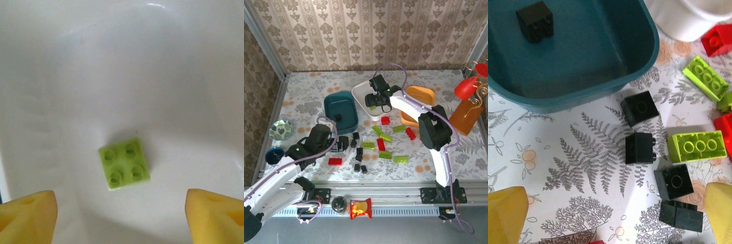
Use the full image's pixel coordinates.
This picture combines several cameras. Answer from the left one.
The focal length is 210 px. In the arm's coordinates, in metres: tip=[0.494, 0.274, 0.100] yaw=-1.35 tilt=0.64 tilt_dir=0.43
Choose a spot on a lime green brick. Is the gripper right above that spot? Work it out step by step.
Lime green brick: at (124, 164)
Going straight down, the gripper lands at: (132, 186)
Offset right in the image ≈ -0.005 m
Offset up in the image ≈ 0.015 m
Image right, in the arm's axes = (cos(yaw), sin(yaw)) = (cos(-1.35), sin(-1.35)) = (0.219, -0.976)
Image up, in the arm's axes = (-sin(yaw), cos(yaw)) = (0.976, 0.219)
Move = offset right × image right + offset up × image up = -0.005 × (0.219, -0.976) + 0.015 × (0.976, 0.219) = (0.014, 0.008) m
New position = tip + move = (0.494, 0.274) + (0.014, 0.008) = (0.508, 0.282) m
Length of the move = √(0.014² + 0.008²) = 0.016 m
Lined up (within 0.02 m)? 0.016 < 0.02, so yes
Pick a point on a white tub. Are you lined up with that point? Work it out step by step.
White tub: at (52, 72)
Going straight down, the gripper lands at: (132, 186)
Offset right in the image ≈ -0.072 m
Offset up in the image ≈ 0.097 m
Image right, in the arm's axes = (cos(yaw), sin(yaw)) = (cos(-1.35), sin(-1.35)) = (0.219, -0.976)
Image up, in the arm's axes = (-sin(yaw), cos(yaw)) = (0.976, 0.219)
Move = offset right × image right + offset up × image up = -0.072 × (0.219, -0.976) + 0.097 × (0.976, 0.219) = (0.079, 0.092) m
New position = tip + move = (0.494, 0.274) + (0.079, 0.092) = (0.573, 0.366) m
Length of the move = √(0.079² + 0.092²) = 0.121 m
Lined up (within 0.02 m)? 0.121 ≥ 0.02, so no
